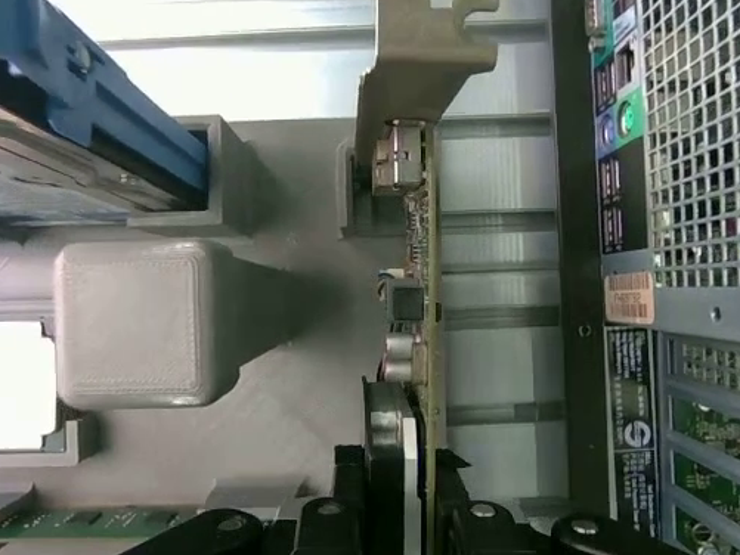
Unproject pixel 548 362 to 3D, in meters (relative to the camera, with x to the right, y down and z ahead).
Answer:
(0.075, 0.036, 0.245)

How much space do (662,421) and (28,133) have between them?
228 mm

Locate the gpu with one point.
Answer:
(417, 266)

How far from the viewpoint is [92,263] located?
0.102 m

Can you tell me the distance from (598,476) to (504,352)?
0.060 metres

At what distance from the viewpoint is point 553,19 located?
230 mm

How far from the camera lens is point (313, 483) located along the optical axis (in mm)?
241

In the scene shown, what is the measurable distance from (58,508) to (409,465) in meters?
0.188

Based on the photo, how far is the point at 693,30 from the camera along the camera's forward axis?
6.36 inches

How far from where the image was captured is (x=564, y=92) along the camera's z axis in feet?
0.749

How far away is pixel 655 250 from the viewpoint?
187mm

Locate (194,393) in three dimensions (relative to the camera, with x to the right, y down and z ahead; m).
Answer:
(-0.031, 0.020, 0.102)

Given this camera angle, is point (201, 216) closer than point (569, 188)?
Yes

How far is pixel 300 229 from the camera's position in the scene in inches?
9.63

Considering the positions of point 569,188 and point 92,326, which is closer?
point 92,326

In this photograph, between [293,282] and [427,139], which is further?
[293,282]

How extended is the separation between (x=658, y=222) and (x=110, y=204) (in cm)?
17.9

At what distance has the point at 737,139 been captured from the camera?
144 millimetres

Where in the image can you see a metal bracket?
(417,34)
